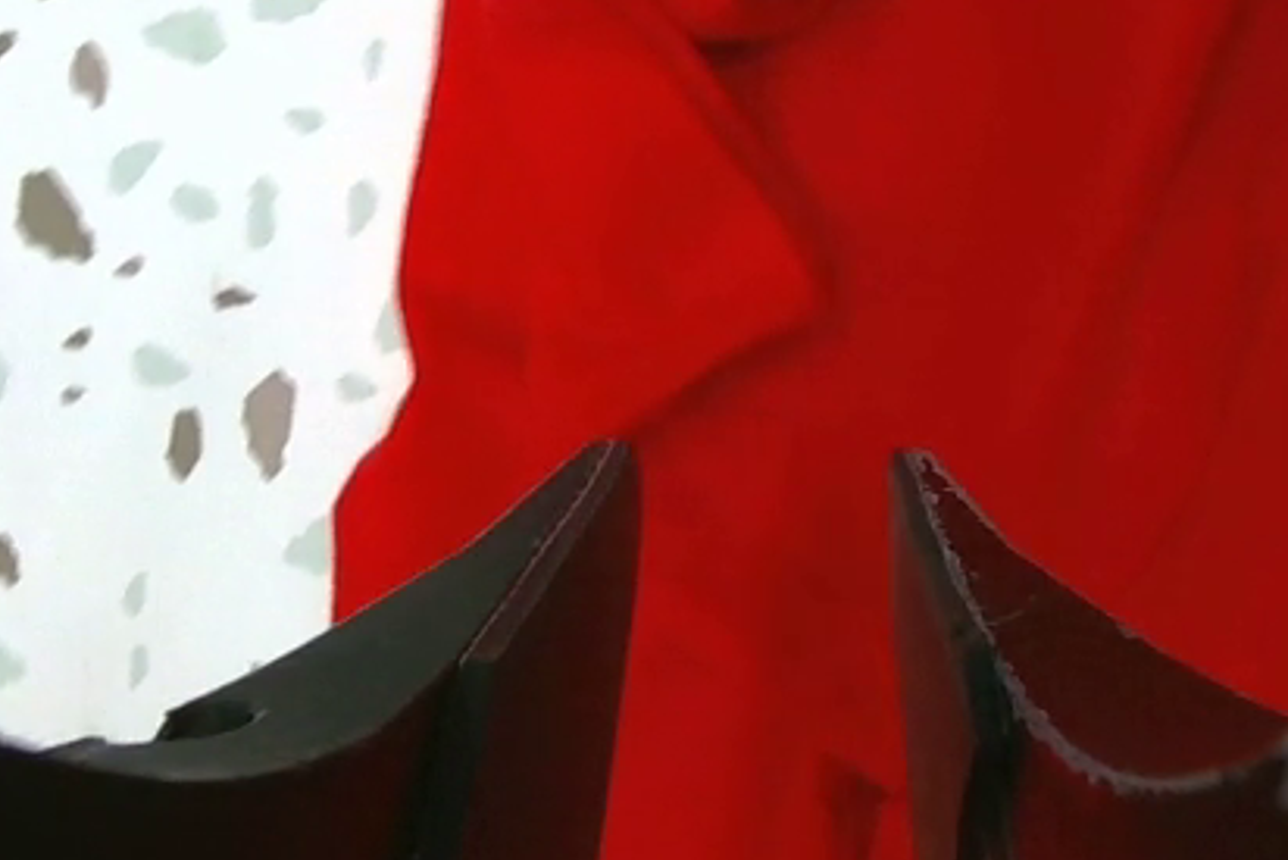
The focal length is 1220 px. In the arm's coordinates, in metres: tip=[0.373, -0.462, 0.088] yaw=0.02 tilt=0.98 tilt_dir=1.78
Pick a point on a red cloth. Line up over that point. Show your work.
Red cloth: pixel (1067, 70)
Spot straight below the gripper: (872, 451)
Error right in the image ≈ 0.033 m
Error up in the image ≈ 0.063 m
Image right, in the arm's axes = (cos(yaw), sin(yaw)) = (cos(0.02), sin(0.02)) = (1.000, 0.020)
Image up, in the arm's axes = (-sin(yaw), cos(yaw)) = (-0.020, 1.000)
Move = error right * image right + error up * image up = 0.033 * (1.000, 0.020) + 0.063 * (-0.020, 1.000) = (0.032, 0.064) m
New position = tip + move = (0.373, -0.462) + (0.032, 0.064) = (0.405, -0.398) m
Distance to move = sqrt(0.032^2 + 0.064^2) = 0.072 m
Lined up to begin with (within 0.02 m)? 0.072 >= 0.02, so no
